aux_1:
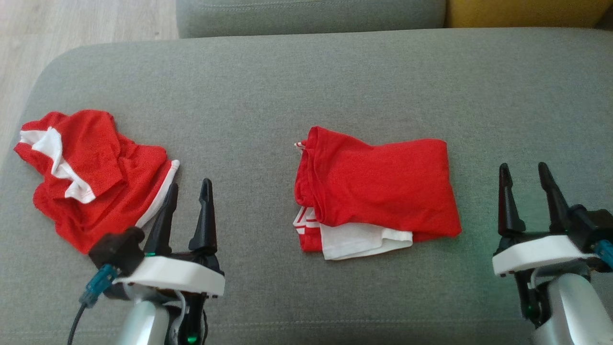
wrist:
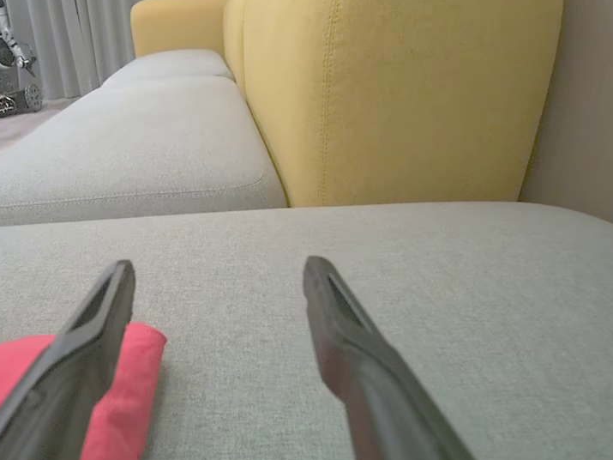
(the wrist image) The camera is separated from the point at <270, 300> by 290 millimetres.
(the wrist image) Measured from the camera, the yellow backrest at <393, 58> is 526 millimetres away.
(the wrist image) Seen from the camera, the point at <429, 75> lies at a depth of 542 millimetres.
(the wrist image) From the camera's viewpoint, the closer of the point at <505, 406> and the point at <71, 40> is the point at <505, 406>.
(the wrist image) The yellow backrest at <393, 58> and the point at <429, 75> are 49 millimetres apart.
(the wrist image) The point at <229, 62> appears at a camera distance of 2048 millimetres.
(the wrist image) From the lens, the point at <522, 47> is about 551 millimetres away.
